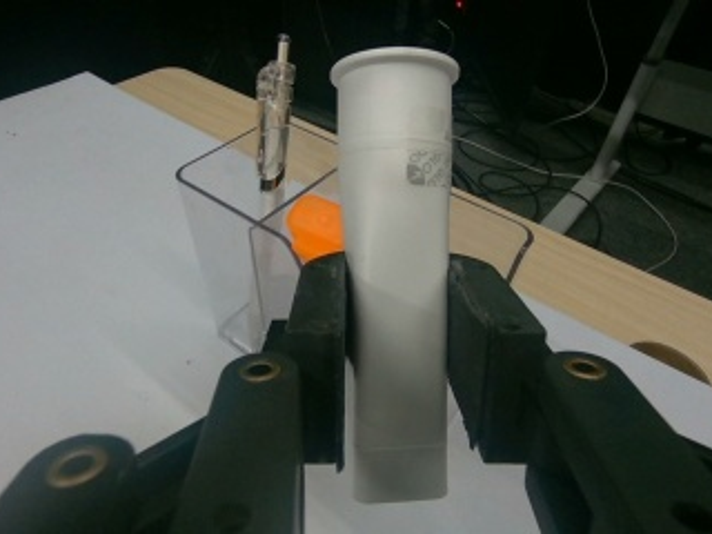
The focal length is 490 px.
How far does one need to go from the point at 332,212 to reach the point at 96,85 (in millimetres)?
409

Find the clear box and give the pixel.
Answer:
[250,248]

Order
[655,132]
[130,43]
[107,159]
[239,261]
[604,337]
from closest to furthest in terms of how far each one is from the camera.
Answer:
[239,261], [604,337], [107,159], [130,43], [655,132]

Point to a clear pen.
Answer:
(277, 123)

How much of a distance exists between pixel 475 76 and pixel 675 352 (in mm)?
1674

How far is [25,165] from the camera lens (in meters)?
0.359

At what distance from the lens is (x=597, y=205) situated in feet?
4.640

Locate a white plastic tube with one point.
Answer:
(394, 268)

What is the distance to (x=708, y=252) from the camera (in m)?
1.299

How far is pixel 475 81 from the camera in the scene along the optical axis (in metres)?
1.787

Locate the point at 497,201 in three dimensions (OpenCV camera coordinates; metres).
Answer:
(0.405, -0.188, 1.387)

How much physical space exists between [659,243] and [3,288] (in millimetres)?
1463

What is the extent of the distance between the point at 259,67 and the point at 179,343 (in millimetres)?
1338

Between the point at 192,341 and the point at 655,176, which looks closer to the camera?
the point at 192,341

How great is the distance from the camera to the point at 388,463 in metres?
0.096

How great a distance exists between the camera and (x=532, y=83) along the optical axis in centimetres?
136.6

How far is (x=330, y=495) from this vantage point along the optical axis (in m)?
0.204

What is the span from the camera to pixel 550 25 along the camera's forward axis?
125.1cm

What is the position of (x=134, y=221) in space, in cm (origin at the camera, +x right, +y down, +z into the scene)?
(-14.8, -3.1, 32.3)

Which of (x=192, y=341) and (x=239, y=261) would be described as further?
(x=192, y=341)
